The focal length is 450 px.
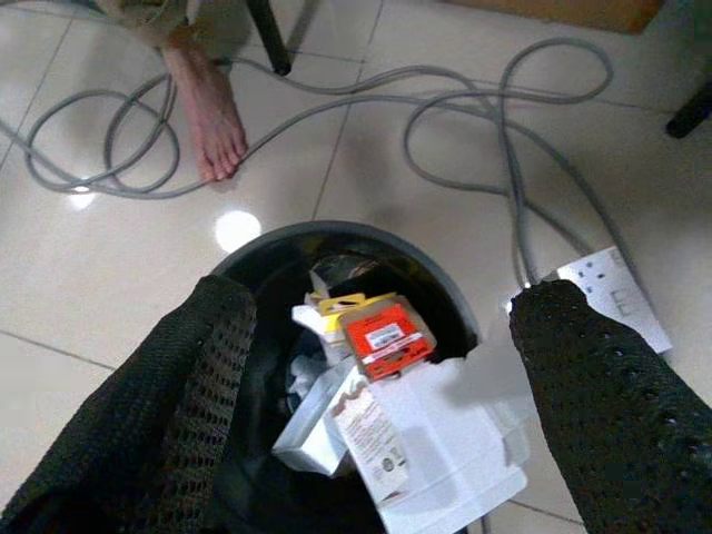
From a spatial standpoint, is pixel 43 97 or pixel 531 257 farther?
pixel 43 97

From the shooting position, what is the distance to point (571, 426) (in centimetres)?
7.8

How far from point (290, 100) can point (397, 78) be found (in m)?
0.161

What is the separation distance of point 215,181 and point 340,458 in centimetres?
45.9

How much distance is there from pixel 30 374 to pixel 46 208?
24.6 centimetres

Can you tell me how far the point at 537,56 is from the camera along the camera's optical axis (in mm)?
635

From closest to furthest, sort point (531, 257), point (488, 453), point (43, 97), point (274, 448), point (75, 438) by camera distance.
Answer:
1. point (75, 438)
2. point (488, 453)
3. point (274, 448)
4. point (531, 257)
5. point (43, 97)

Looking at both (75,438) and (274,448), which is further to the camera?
(274,448)

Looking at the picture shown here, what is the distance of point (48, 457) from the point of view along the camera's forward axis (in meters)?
0.064

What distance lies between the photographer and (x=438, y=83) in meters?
0.647

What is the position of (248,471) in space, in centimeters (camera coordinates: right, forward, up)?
(-9.4, 39.4, -18.1)

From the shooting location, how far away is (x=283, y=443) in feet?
1.337

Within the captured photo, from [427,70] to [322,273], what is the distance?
39.8 cm

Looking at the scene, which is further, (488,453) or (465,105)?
(465,105)

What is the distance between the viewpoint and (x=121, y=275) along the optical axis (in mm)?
641

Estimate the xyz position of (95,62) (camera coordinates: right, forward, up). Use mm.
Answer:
(-432, 743, 333)

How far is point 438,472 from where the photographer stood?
0.295 m

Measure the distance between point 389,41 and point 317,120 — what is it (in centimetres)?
16.7

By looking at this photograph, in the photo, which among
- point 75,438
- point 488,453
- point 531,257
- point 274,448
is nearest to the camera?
point 75,438

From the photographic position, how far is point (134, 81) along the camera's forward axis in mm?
722

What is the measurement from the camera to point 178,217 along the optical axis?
2.133 feet

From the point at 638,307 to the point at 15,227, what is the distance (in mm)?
859

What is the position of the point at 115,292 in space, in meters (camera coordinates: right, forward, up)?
(-0.341, 0.636, -0.040)
